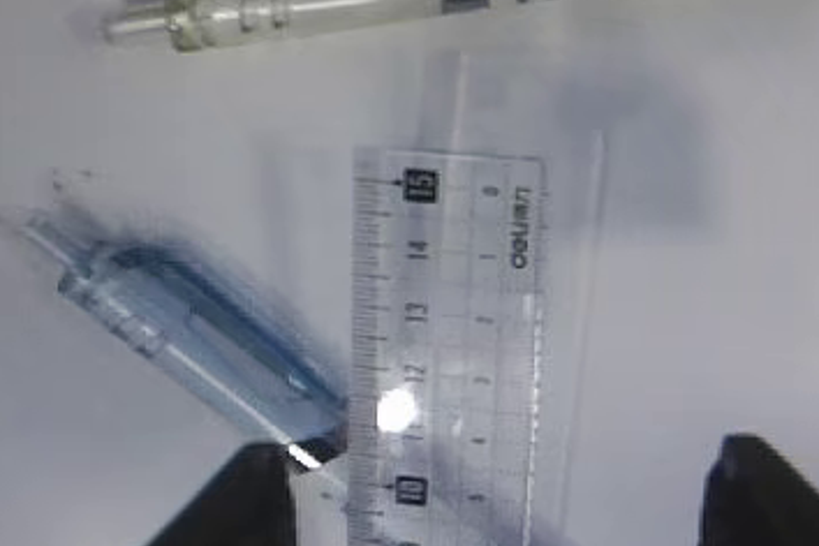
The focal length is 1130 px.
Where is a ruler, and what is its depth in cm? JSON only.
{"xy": [447, 225], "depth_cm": 16.9}
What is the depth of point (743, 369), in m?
0.186
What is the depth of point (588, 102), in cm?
18.1
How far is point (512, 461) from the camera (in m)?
0.190
